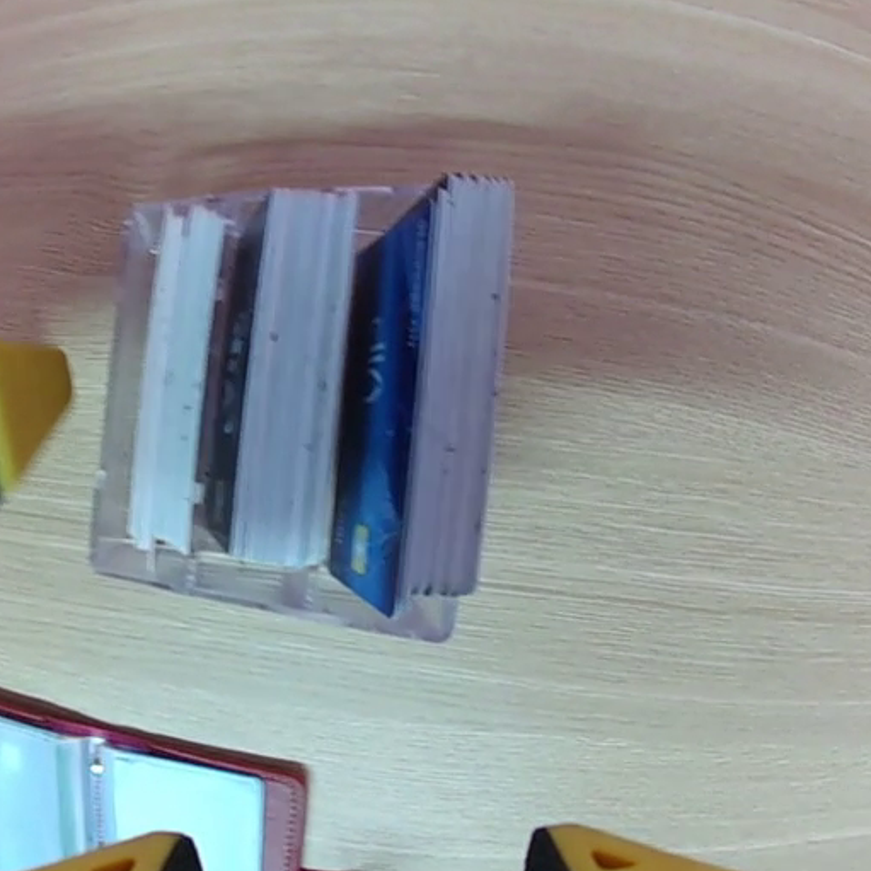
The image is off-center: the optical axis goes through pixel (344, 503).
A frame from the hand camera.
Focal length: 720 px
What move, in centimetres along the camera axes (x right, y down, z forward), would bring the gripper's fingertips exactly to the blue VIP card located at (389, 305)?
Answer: [0.5, -9.2, 6.1]
